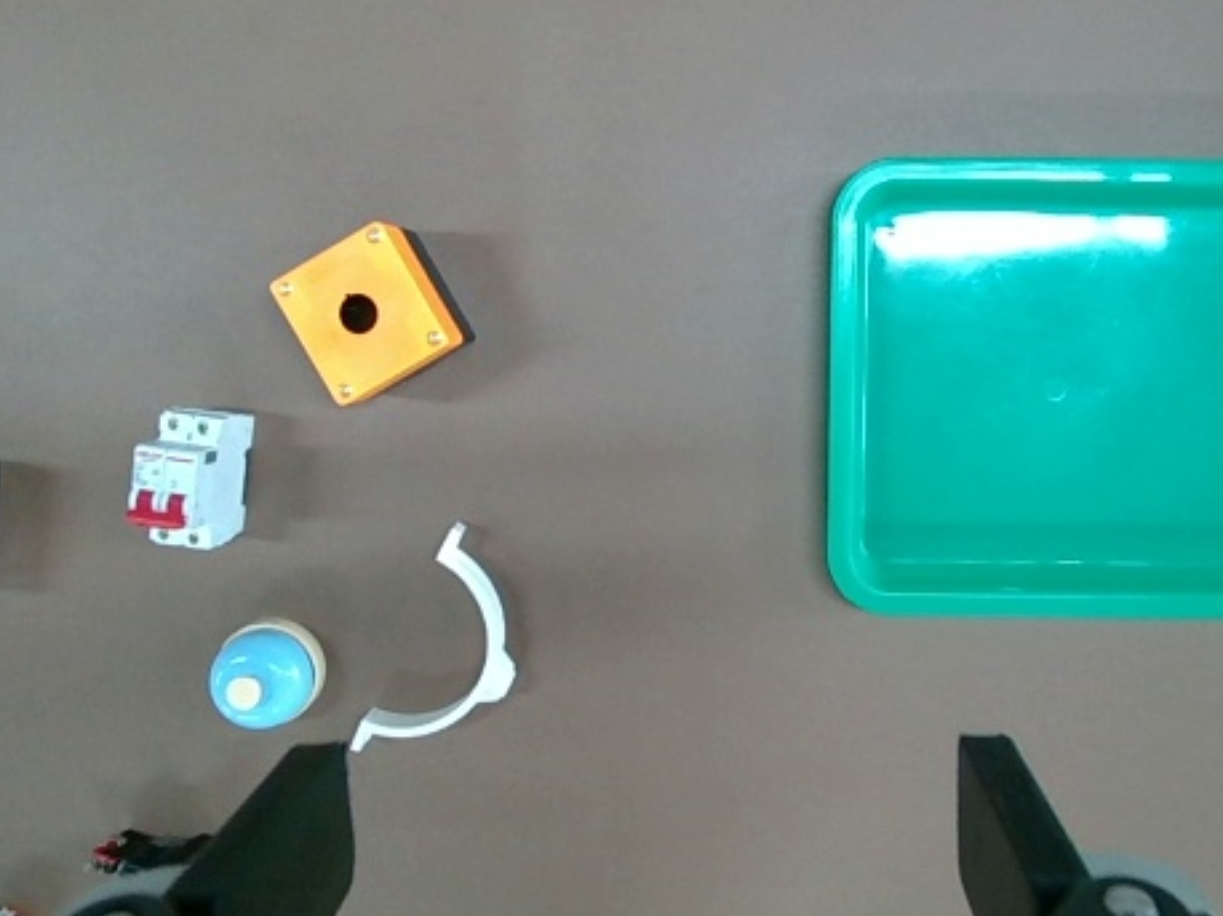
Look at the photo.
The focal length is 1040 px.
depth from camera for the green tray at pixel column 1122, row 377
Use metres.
Looks like 0.620 metres.
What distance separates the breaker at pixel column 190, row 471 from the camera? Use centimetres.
It's about 57.1 centimetres away.
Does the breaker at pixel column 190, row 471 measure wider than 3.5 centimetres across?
Yes
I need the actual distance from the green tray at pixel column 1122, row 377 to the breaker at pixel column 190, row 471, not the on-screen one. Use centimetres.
About 54.1 centimetres, straight-line.
